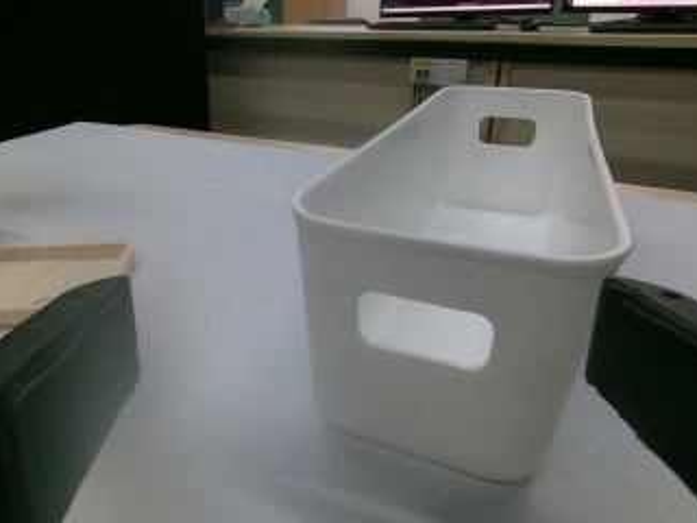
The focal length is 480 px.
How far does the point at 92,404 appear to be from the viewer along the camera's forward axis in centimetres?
7.1

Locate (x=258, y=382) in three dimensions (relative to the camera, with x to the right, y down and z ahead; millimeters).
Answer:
(-41, 55, 214)

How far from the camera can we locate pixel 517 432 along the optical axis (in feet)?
0.501

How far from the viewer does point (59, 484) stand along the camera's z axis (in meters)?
0.062

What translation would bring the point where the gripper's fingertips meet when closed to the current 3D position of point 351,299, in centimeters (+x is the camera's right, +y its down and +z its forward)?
(0.0, 0.6, 3.6)

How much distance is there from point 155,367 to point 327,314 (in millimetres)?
112

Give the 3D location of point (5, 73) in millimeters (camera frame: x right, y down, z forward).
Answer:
(-755, -415, 986)

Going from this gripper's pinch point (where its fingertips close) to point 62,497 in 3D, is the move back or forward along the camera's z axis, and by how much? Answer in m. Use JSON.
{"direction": "back", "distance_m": 0.050}

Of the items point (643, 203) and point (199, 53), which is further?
point (199, 53)

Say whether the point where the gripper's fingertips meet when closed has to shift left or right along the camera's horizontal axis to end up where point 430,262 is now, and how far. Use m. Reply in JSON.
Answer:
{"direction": "right", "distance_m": 0.021}

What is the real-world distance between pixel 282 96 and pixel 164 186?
1.397 metres

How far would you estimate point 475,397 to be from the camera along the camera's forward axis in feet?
0.493

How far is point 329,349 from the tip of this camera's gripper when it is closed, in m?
0.058

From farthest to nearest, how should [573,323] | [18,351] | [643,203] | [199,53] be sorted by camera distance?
[199,53], [643,203], [573,323], [18,351]

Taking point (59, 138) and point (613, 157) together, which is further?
point (613, 157)

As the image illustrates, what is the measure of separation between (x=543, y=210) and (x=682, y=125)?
1.282m

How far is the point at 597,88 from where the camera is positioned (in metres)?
1.376

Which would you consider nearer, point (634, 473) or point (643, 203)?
point (634, 473)

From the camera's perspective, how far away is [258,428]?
0.191 metres

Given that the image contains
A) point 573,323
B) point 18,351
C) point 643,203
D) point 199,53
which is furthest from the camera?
point 199,53

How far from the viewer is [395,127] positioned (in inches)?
9.55

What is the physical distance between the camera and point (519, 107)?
35.3 centimetres

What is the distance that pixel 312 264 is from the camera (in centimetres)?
15.0

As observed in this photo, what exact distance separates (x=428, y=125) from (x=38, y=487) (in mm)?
291

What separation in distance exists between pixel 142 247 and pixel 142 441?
18.2cm

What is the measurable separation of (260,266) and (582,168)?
0.193m

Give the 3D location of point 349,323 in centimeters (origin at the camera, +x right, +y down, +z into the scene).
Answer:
(0.0, 2.0, 15.4)
